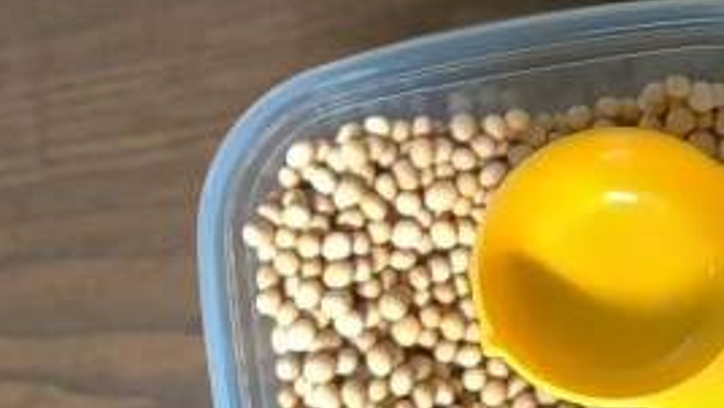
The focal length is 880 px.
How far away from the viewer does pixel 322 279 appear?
0.215 meters

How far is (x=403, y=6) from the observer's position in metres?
0.286

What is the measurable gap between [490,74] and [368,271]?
0.183ft

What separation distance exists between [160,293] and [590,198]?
0.490ft

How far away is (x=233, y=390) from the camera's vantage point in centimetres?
20.5

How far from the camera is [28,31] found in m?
0.319

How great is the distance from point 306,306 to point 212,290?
22 mm

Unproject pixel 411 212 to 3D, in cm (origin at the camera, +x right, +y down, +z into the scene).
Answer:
(1.3, 0.2, 22.1)

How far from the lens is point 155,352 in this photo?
0.290 m

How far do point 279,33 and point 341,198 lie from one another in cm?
9.7

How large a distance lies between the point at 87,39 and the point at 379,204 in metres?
0.147

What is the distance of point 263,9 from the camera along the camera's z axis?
11.74 inches

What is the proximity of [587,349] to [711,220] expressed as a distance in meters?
0.042

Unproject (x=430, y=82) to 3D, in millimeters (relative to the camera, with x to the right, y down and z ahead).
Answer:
(17, -29, 211)

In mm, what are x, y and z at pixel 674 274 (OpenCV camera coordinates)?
(74, 17, 200)

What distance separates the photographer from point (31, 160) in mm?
311

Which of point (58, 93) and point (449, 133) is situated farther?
point (58, 93)

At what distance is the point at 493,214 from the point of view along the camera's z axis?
20.8 cm

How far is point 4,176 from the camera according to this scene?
31.3 centimetres
